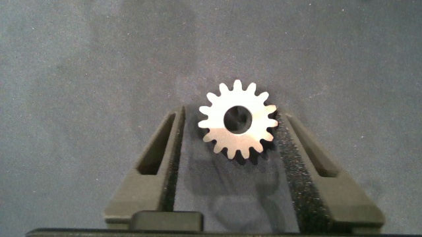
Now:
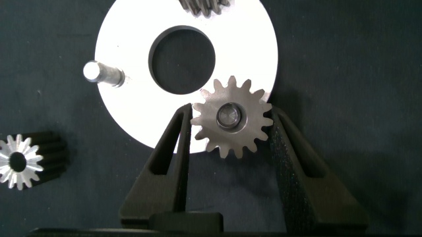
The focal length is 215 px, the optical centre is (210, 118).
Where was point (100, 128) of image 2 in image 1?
out of view
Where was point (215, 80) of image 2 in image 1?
moved
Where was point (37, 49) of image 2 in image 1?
out of view
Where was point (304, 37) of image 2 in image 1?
out of view
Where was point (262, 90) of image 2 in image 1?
moved
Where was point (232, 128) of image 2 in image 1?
moved
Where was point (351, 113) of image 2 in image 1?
out of view
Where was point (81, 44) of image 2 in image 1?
out of view
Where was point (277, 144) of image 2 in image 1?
on the gripper
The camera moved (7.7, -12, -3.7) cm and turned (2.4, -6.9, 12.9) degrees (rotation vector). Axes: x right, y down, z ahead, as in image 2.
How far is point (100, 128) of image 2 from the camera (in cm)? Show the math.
In image 1: out of view, so can't triangulate
Depth ~ 17.3 cm
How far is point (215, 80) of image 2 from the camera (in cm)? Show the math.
In image 1: it moved, so can't triangulate
Depth ~ 10.8 cm
